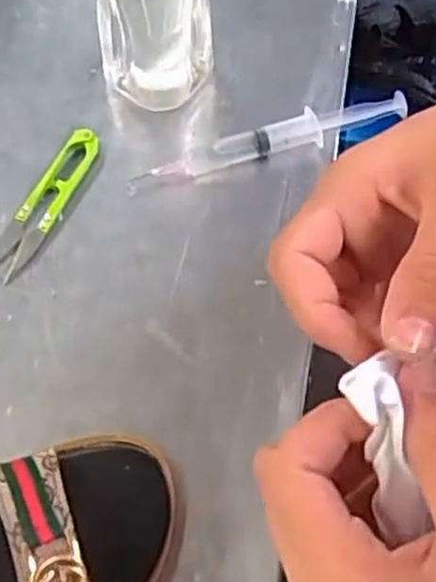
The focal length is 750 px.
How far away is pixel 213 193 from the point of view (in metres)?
0.440

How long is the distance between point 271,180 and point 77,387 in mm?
164

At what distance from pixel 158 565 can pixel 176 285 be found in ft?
0.455

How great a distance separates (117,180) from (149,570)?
0.682ft

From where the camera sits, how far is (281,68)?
1.554ft

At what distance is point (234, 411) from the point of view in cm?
38.9

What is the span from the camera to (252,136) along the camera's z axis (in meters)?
0.432

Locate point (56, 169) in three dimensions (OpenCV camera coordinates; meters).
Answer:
(-0.095, -0.071, 0.435)

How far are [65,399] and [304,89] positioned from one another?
0.237 m

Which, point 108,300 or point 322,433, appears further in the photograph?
point 108,300

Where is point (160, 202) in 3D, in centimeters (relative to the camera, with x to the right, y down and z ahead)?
(-3.4, -5.2, 43.7)

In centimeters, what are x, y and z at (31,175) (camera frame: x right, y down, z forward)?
(-11.1, -6.9, 43.8)

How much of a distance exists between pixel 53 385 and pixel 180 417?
68 millimetres

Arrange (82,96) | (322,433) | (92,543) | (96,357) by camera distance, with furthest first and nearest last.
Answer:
(82,96) → (96,357) → (92,543) → (322,433)

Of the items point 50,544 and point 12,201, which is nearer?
point 50,544

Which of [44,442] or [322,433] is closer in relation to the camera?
[322,433]

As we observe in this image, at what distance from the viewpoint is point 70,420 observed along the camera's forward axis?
1.271ft

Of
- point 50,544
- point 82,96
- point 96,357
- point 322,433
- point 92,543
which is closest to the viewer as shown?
point 322,433

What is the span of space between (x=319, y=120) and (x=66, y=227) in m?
0.159

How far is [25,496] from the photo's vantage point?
333 millimetres

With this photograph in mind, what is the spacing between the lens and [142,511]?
0.369 metres

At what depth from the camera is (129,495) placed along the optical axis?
1.211 feet

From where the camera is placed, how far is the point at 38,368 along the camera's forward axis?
15.65 inches
